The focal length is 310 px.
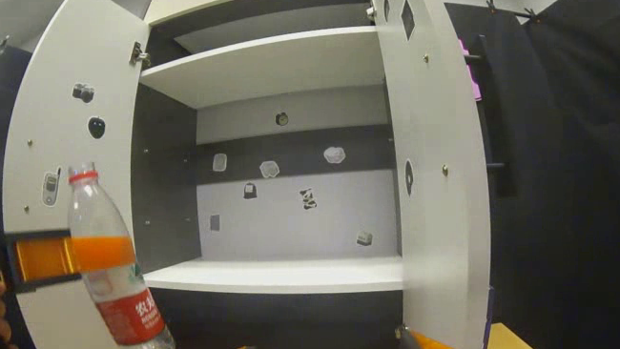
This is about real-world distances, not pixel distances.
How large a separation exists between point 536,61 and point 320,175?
3.043 feet

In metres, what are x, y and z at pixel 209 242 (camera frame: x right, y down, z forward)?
(-0.270, 0.200, 0.763)

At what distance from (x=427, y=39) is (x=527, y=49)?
1.02m

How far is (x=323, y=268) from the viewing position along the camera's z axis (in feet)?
1.85

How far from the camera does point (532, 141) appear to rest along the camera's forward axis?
0.79 m

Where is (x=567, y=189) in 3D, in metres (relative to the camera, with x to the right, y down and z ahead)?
(0.835, 0.017, 0.738)

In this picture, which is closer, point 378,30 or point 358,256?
point 378,30

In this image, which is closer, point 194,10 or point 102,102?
point 102,102

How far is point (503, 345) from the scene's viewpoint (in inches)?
25.26

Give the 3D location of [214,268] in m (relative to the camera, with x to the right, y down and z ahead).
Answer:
(-0.207, 0.221, 0.597)

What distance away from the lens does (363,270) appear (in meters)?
0.51

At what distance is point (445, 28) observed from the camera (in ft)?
0.61

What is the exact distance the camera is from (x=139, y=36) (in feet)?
1.65

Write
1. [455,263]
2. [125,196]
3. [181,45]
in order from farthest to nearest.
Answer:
[181,45] → [125,196] → [455,263]

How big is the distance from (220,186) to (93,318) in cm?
49.2

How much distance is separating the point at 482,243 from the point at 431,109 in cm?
13.1

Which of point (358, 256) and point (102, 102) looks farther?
point (358, 256)

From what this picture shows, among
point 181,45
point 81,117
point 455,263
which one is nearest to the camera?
point 455,263

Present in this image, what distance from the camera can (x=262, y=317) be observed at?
2.540ft

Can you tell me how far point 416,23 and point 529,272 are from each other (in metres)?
0.94

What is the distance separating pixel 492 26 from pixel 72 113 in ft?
4.17

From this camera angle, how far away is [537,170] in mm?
773

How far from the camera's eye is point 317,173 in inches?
29.34
